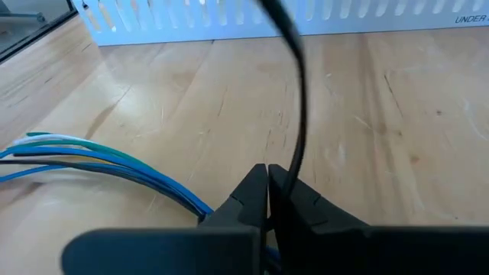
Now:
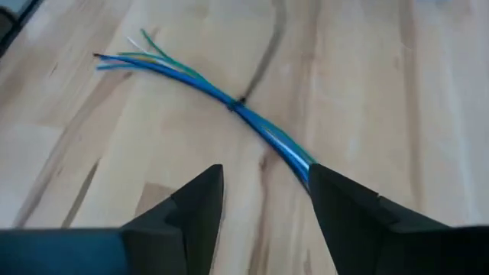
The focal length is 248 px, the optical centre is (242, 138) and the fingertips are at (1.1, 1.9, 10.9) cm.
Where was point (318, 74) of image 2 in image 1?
[410, 161]
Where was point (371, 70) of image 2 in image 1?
out of view
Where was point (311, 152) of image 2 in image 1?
out of view
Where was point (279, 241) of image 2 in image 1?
out of view
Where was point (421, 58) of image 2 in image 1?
out of view
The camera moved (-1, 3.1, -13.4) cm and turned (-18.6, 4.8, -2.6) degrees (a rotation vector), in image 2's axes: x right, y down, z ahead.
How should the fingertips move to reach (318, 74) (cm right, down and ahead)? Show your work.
Same point in image 1: (410, 161)
Lens distortion: small
With the camera's turn undone = (410, 161) rotated by (18.6, -4.8, 2.6) degrees = (384, 87)
Shift in x = 384 − 318 = 66 px
Pixels from centre = 384 − 242 = 142 px
Depth = (focal length × move right − pixels from centre × move ahead) ÷ shift = (248 × (-1) − 142 × (-13.4)) ÷ 66 = (-248 − (-1902.8)) ÷ 66 = 1654.8 ÷ 66 = 25.1 cm
Right of the camera = (x − centre x) × depth ÷ focal length = (318 − 242) × 25.1 ÷ 248 = 7.7 cm
Down from the camera = (y − centre y) × depth ÷ focal length = (74 − 138) × 25.1 ÷ 248 = -6.5 cm
Offset = (right, down, depth) − fingertips = (7.7, -6.5, 25.1) − (1.1, 1.9, 10.9) = (6.6, -8.4, 14.2) cm
Between the fingers? no
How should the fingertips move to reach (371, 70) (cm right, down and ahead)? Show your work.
Same point in image 1: out of view, so can't triangulate
Depth by eye ≈ 25.4 cm
Right of the camera ≈ 13.4 cm
Down from the camera ≈ -7.0 cm
Offset = (right, down, depth) − fingertips = (13.4, -7.0, 25.4) − (1.1, 1.9, 10.9) = (12.3, -8.9, 14.5) cm
Between the fingers? no
